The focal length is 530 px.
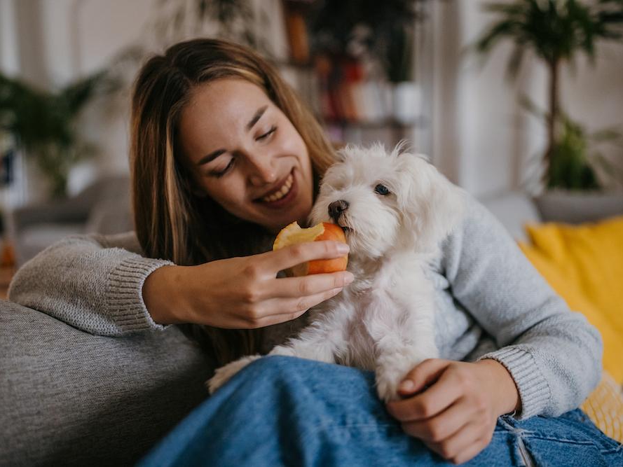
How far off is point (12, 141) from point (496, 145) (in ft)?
16.9

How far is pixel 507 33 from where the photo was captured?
3.33 metres

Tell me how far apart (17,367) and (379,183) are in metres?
0.74

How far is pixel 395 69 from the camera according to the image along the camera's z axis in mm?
4124

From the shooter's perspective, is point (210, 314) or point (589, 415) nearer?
point (210, 314)

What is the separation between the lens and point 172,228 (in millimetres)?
1255

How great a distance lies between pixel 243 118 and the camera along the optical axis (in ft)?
3.96

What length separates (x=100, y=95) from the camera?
6049 mm

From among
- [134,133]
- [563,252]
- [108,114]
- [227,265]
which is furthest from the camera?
[108,114]

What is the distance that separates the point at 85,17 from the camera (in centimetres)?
607

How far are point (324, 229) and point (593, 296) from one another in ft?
4.86

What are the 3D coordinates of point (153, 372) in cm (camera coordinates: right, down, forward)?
(-31, 28, 106)

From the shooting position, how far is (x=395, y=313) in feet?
3.55

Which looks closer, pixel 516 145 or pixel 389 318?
pixel 389 318

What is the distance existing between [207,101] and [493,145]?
3.51 m

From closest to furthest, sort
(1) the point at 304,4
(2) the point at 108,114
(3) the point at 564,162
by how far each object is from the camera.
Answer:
(3) the point at 564,162
(1) the point at 304,4
(2) the point at 108,114

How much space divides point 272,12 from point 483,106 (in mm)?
2109

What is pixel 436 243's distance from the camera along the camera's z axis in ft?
3.48

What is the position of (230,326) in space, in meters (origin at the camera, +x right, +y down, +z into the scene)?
(-0.14, 0.16, 0.90)

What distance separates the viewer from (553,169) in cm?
318

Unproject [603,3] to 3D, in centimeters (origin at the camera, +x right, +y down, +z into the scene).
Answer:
(172, -136, 313)

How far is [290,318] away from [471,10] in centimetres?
390
